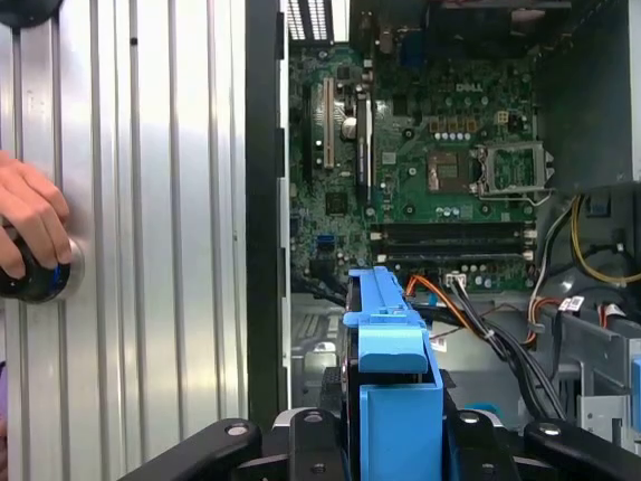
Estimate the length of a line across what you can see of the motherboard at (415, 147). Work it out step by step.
True span ≈ 20.6 cm
Edge pixels: (408, 274), (421, 66)
Apparent span = √((421 - 408)² + (274 - 66)²) = 208 px
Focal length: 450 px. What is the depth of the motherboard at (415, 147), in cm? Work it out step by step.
Distance from the camera = focal length · true span / apparent span = 450 · 20.6 / 208 = 44.6 cm
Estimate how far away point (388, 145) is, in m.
0.436
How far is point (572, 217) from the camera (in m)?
0.419
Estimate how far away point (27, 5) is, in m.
0.443
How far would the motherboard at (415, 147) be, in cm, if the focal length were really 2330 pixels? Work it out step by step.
Distance from the camera = focal length · true span / apparent span = 2330 · 20.6 / 208 = 230.8 cm
